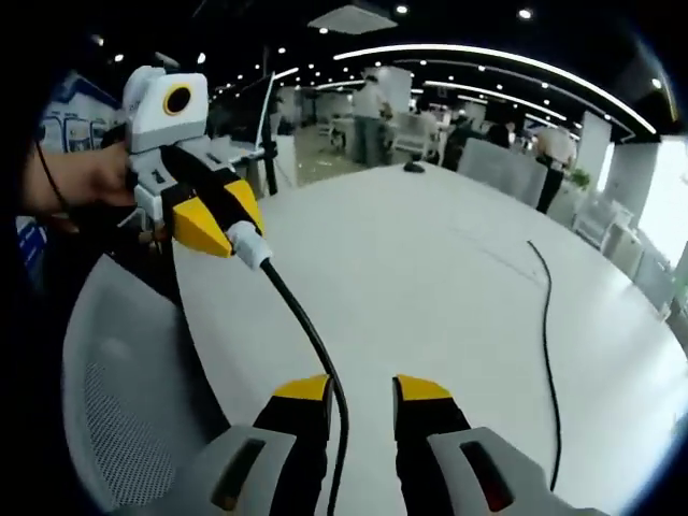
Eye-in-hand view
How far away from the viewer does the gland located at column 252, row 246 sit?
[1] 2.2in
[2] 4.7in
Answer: [2]
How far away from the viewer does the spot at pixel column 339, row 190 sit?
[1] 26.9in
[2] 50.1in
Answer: [1]
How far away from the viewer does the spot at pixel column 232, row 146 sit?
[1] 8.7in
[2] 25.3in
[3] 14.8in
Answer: [2]
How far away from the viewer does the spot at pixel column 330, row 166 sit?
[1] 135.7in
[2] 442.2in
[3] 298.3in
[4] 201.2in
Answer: [1]
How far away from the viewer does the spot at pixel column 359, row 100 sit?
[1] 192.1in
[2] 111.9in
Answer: [2]
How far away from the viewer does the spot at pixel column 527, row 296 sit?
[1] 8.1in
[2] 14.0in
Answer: [2]
